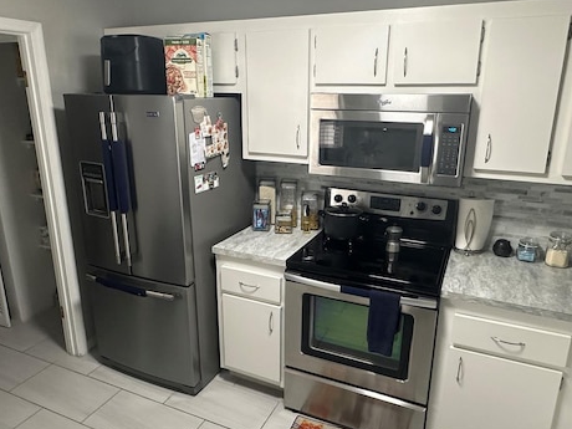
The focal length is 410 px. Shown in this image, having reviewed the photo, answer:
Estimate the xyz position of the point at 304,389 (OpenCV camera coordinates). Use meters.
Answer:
(0.10, 0.92, 2.15)

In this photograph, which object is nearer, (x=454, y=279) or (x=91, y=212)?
(x=454, y=279)

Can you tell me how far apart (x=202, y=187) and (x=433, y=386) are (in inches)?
58.5

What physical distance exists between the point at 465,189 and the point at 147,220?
5.53 ft

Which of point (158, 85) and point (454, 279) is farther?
point (158, 85)

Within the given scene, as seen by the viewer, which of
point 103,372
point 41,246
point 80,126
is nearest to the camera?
point 80,126

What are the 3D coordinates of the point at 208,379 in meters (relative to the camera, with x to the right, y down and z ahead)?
(-0.46, 0.99, 2.45)

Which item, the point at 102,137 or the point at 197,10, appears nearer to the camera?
the point at 102,137

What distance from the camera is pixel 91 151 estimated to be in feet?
7.09

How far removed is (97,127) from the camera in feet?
6.88

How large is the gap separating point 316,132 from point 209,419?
1.61m

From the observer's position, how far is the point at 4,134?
287 cm

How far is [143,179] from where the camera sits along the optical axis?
81.5 inches

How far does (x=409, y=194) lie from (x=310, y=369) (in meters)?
1.08

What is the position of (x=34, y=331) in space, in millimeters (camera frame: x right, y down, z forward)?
(-1815, 843, 2989)

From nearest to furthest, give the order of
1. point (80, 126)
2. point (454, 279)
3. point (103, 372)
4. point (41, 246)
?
1. point (454, 279)
2. point (80, 126)
3. point (103, 372)
4. point (41, 246)

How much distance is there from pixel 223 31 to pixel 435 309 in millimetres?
1766

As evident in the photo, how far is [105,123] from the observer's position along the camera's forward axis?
2051mm

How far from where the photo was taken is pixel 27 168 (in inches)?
121

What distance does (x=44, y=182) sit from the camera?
7.76 ft

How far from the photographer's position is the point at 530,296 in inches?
65.5

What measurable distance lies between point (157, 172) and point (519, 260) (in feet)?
6.08

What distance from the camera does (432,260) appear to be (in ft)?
6.62
